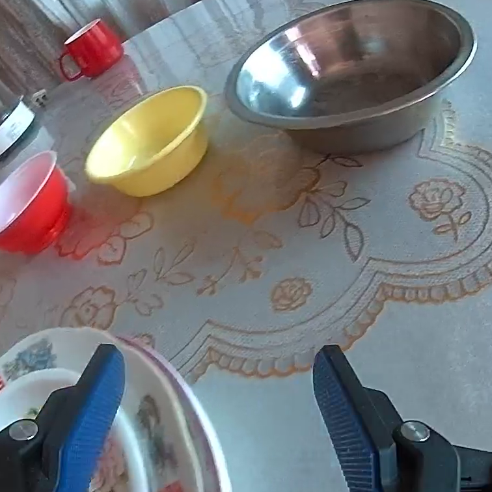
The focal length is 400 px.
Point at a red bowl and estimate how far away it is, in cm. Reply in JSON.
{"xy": [25, 215], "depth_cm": 31.0}
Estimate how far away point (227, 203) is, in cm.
27.1
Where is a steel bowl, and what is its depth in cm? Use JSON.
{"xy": [355, 77], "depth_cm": 26.6}
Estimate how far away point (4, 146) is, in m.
0.623
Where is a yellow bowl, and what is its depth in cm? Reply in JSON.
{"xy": [166, 150], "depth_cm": 27.7}
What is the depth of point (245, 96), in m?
0.245
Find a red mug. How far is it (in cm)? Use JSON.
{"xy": [94, 47], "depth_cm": 61.0}
